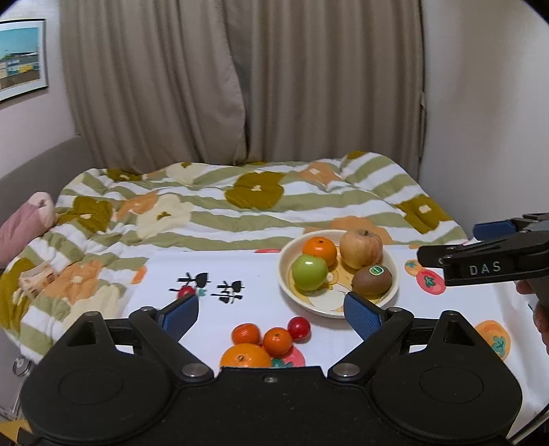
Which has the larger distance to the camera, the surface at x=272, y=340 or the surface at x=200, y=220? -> the surface at x=200, y=220
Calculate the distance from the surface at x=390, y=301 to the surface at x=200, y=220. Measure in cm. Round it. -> ~74cm
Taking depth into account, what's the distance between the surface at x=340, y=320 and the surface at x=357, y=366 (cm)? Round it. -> ~30cm
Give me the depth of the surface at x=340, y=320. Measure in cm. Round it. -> ~35cm
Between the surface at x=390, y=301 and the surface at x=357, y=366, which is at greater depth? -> the surface at x=390, y=301
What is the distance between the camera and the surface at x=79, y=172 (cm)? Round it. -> ~121cm
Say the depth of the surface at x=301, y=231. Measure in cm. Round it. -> ~83cm
